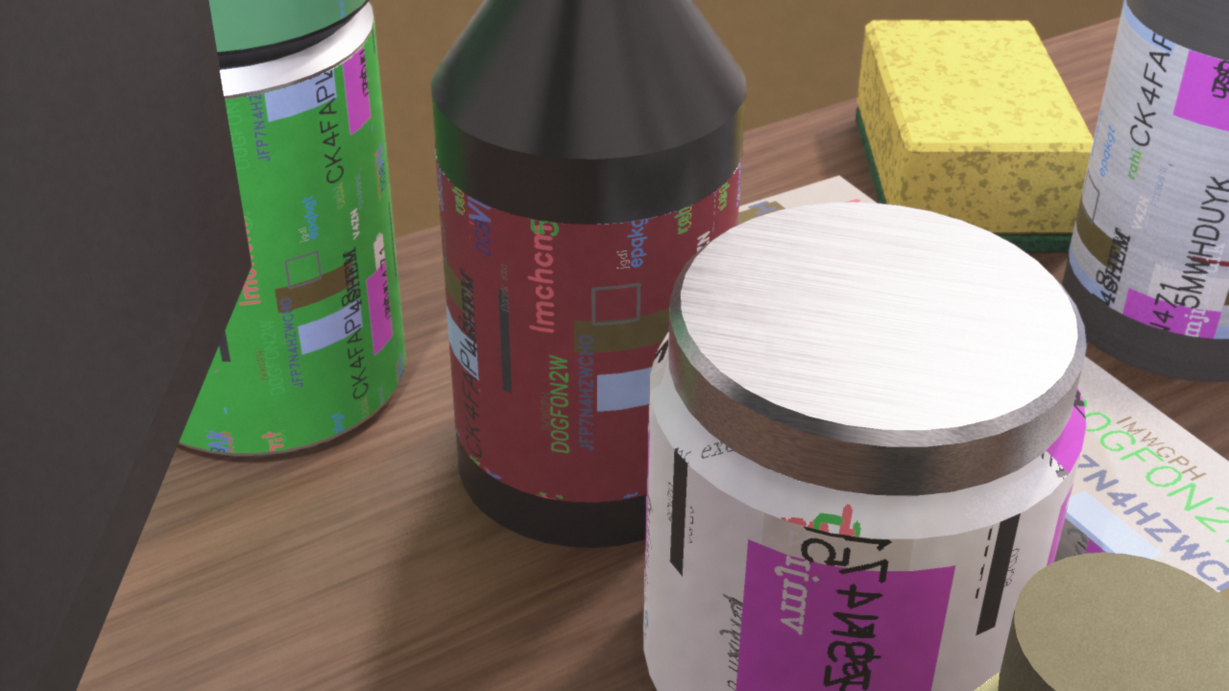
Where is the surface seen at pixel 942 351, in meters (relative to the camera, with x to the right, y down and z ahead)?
(0.059, 0.001, 0.273)

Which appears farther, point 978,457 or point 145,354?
point 978,457

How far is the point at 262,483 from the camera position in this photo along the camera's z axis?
1.274 feet

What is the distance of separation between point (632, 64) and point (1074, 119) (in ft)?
0.69

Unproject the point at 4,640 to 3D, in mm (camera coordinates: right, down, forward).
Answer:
(-65, 31, 161)

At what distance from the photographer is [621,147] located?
0.31 m

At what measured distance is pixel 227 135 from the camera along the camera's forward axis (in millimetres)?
240

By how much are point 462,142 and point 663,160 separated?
0.139 feet

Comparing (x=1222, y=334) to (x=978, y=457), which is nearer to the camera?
(x=978, y=457)

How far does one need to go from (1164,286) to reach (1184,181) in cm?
3.2

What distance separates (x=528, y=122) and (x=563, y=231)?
0.079ft

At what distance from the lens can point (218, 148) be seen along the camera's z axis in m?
0.24

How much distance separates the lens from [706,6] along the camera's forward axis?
285.5 centimetres

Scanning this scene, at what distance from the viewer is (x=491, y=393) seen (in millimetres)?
352

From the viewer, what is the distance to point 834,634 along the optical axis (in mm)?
279

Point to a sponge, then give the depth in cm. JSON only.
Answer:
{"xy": [973, 128], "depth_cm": 46.2}

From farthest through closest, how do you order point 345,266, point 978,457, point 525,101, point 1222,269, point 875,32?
point 875,32
point 1222,269
point 345,266
point 525,101
point 978,457

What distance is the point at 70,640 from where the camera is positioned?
18.1 centimetres
